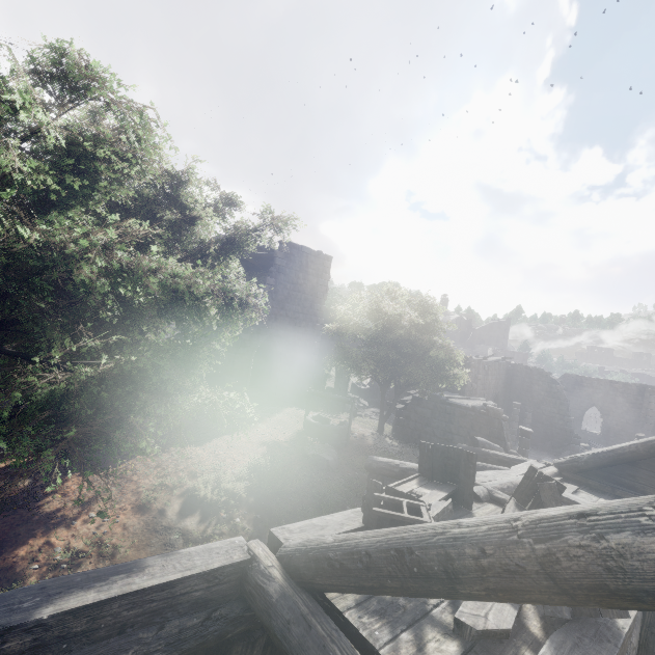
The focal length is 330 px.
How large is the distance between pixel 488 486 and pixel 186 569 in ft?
18.6

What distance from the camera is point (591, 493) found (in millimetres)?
8166

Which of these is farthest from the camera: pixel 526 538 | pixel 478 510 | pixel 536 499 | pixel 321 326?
pixel 321 326

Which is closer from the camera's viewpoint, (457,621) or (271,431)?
(457,621)

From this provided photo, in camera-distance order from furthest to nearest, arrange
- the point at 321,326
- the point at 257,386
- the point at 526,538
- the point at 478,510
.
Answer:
the point at 257,386 > the point at 321,326 > the point at 478,510 > the point at 526,538

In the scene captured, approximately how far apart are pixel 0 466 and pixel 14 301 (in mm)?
5292

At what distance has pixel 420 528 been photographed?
2.34 meters

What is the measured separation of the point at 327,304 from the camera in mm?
35859

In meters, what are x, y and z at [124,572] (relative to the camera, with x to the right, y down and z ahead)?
(-1.76, 2.12, 2.84)

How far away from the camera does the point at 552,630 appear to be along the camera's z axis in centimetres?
327

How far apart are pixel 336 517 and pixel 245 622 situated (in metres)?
1.58

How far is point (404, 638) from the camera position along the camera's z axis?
2857 mm

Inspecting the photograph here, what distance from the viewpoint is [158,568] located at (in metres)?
2.96

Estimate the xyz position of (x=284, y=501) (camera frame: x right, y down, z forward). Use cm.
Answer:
(-116, 473, 896)

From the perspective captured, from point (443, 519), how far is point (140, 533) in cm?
605

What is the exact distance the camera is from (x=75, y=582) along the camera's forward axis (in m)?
2.63

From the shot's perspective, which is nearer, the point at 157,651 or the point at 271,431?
the point at 157,651

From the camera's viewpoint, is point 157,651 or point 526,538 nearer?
point 526,538

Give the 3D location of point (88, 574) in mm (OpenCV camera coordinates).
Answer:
(-1990, 2062, 2745)

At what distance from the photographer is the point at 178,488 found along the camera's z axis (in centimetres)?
795

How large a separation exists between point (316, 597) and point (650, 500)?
3000mm

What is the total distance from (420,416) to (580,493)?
353 inches

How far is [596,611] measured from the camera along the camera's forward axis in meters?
3.12
